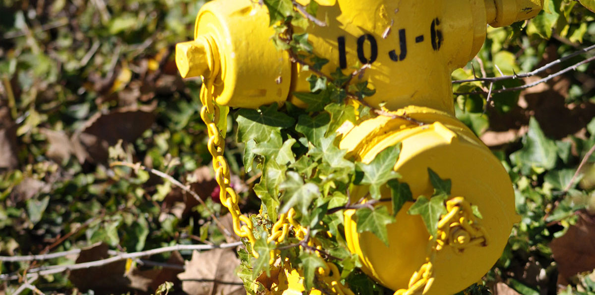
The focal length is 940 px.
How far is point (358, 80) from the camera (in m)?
0.81
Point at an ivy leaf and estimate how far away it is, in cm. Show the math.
Location: (535, 150)
Edges: (528, 173), (536, 120)
Size in pixels = sqrt((536 - 528)**2 + (173 - 120)**2) = 54 px
Actual size ~ 6.5 cm
Distance = focal length * actual size / size in pixels = 940 * 6.5 / 54 = 113.1 cm
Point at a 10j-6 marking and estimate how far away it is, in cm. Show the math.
Location: (392, 53)
Edges: (339, 54), (441, 35)
Size in pixels = sqrt((441 - 339)**2 + (54 - 35)**2) = 104 px
Actual size ~ 9.0 cm
Distance = focal length * actual size / size in pixels = 940 * 9.0 / 104 = 81.3 cm
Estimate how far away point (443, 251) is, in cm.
79.3
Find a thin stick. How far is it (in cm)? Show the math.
Location: (177, 185)
Edges: (116, 161), (231, 234)
Size in pixels = sqrt((231 - 116)**2 + (234 - 161)**2) = 136 px
Actual size ~ 15.6 cm
Distance = focal length * actual size / size in pixels = 940 * 15.6 / 136 = 107.8 cm
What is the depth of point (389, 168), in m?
0.76
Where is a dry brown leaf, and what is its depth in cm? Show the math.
Location: (110, 131)
Edges: (74, 150), (153, 108)
Size in pixels = sqrt((153 - 74)**2 + (150 - 108)**2) = 89 px
Actual size ~ 11.9 cm
Distance = focal length * actual size / size in pixels = 940 * 11.9 / 89 = 125.7 cm
